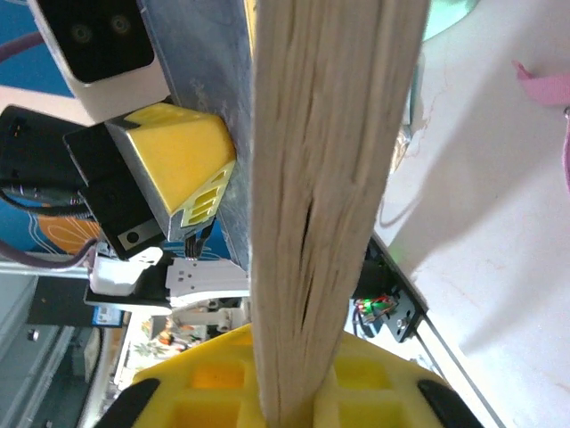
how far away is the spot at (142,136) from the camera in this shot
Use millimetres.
116 mm.
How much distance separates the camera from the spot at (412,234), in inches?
19.4 in.
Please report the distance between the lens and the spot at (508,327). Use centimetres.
33.2 cm.
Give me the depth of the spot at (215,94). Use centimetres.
12.0 cm.
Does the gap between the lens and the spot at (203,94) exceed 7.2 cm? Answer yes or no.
Yes.
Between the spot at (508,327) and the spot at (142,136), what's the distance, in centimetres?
36.6 cm.
